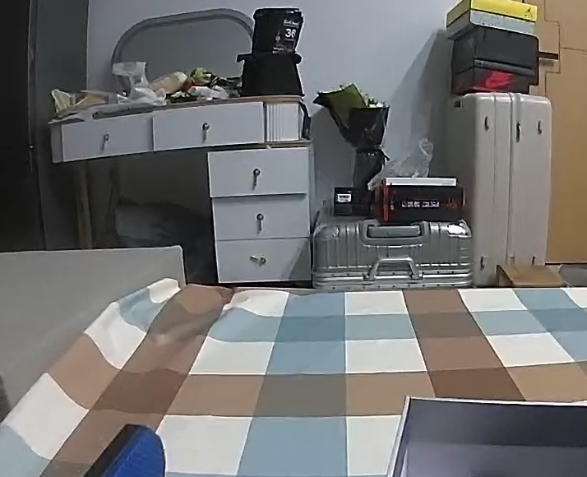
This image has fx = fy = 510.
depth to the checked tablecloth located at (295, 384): 0.37 m
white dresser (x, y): (229, 169)
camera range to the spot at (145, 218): 1.96 m
